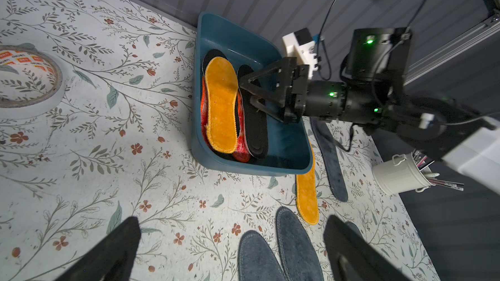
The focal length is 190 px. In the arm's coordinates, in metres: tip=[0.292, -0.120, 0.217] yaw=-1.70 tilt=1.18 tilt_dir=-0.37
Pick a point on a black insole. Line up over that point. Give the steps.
Black insole: pixel (256, 138)
Where the gripper would land: (153, 252)
Offset right in the image ≈ 0.154 m
Offset up in the image ≈ 0.183 m
Image right, in the arm's axes = (cos(yaw), sin(yaw)) = (cos(-1.70), sin(-1.70)) = (-0.129, -0.992)
Image up, in the arm's axes = (-sin(yaw), cos(yaw)) = (0.992, -0.129)
Move = offset right * image right + offset up * image up = 0.154 * (-0.129, -0.992) + 0.183 * (0.992, -0.129) = (0.162, -0.176) m
Goal = tip + move = (0.292, -0.120) + (0.162, -0.176) = (0.454, -0.296) m
Distance to move = sqrt(0.162^2 + (-0.176)^2) = 0.239 m
Already lined up (within 0.02 m)? 0.239 >= 0.02, so no
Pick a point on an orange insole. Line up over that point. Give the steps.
Orange insole: pixel (221, 77)
Where the gripper would land: (153, 252)
Offset right in the image ≈ 0.062 m
Offset up in the image ≈ 0.286 m
Image right, in the arm's axes = (cos(yaw), sin(yaw)) = (cos(-1.70), sin(-1.70)) = (-0.129, -0.992)
Image up, in the arm's axes = (-sin(yaw), cos(yaw)) = (0.992, -0.129)
Move = offset right * image right + offset up * image up = 0.062 * (-0.129, -0.992) + 0.286 * (0.992, -0.129) = (0.276, -0.098) m
Goal = tip + move = (0.292, -0.120) + (0.276, -0.098) = (0.568, -0.218) m
Distance to move = sqrt(0.276^2 + (-0.098)^2) = 0.293 m
Already lined up (within 0.02 m)? 0.293 >= 0.02, so no
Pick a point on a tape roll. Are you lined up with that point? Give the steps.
Tape roll: pixel (14, 82)
Where the gripper would land: (153, 252)
Offset right in the image ≈ -0.217 m
Offset up in the image ≈ 0.167 m
Image right, in the arm's axes = (cos(yaw), sin(yaw)) = (cos(-1.70), sin(-1.70)) = (-0.129, -0.992)
Image up, in the arm's axes = (-sin(yaw), cos(yaw)) = (0.992, -0.129)
Move = offset right * image right + offset up * image up = -0.217 * (-0.129, -0.992) + 0.167 * (0.992, -0.129) = (0.194, 0.194) m
Goal = tip + move = (0.292, -0.120) + (0.194, 0.194) = (0.486, 0.074) m
Distance to move = sqrt(0.194^2 + 0.194^2) = 0.274 m
Lined up (within 0.02 m)? 0.274 >= 0.02, so no
